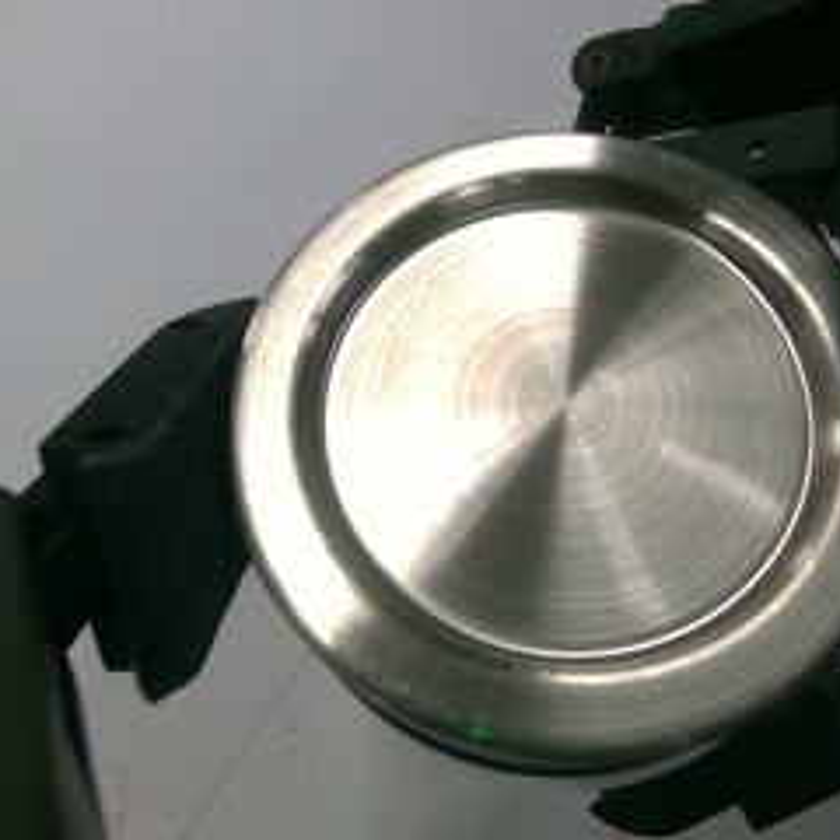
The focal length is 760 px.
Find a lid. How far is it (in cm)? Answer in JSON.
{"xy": [565, 425], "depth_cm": 8.3}
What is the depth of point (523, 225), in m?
0.090
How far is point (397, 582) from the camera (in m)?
0.077
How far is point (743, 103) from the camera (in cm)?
14.3
